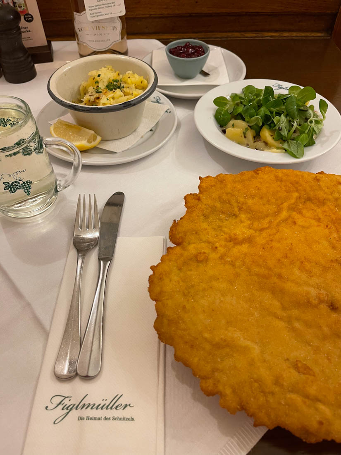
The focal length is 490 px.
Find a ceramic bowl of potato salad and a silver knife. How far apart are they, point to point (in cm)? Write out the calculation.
Ceramic bowl of potato salad: pixel (104, 92), depth ≈ 62.0 cm
Silver knife: pixel (96, 314), depth ≈ 46.4 cm
Offset across the image ≈ 25.3 cm
Depth offset = 62.0 - 46.4 = 15.6 cm
Distance = sqrt(offset across the image^2 + depth offset^2) = sqrt(25.3^2 + 15.6^2) = 29.7 cm
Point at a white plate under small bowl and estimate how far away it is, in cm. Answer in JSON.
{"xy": [111, 156], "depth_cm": 61.5}
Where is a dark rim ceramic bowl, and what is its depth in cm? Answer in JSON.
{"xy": [79, 75], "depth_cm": 65.3}
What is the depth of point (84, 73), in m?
0.659
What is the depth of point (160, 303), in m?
0.446
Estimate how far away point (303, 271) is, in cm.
45.7
